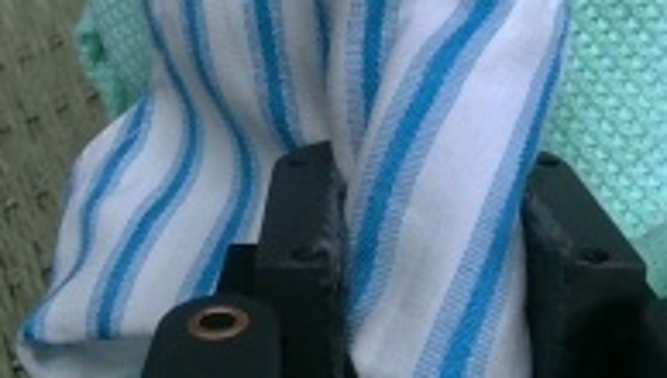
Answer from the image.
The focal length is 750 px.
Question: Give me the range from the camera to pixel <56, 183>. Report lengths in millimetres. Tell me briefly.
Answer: About 244 mm from the camera.

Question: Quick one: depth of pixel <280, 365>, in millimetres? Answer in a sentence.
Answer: That's 66 mm.

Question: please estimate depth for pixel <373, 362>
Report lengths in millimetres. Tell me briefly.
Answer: Roughly 81 mm from the viewpoint.

